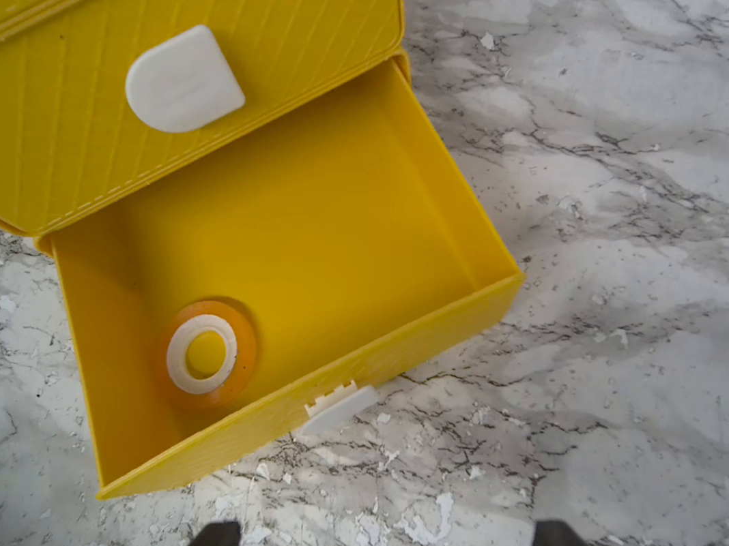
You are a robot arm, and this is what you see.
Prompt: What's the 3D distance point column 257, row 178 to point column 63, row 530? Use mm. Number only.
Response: 205

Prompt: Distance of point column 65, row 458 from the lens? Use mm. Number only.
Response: 246

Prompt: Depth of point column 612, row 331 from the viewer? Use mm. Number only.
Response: 227

